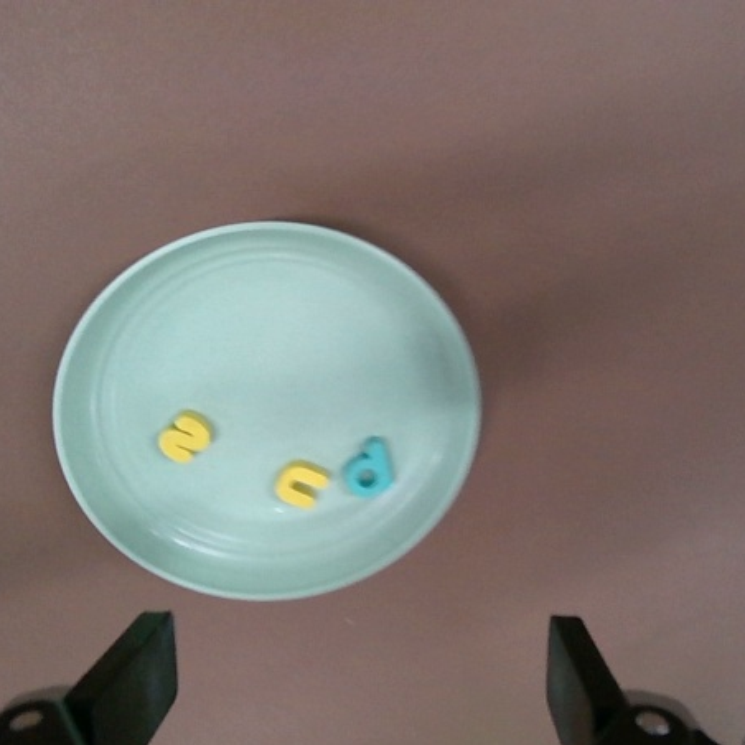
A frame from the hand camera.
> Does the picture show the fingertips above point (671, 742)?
yes
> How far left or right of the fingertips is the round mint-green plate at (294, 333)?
left: 0.044 meters
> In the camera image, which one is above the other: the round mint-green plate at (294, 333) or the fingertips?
the round mint-green plate at (294, 333)
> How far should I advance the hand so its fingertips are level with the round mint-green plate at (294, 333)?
0.158 meters
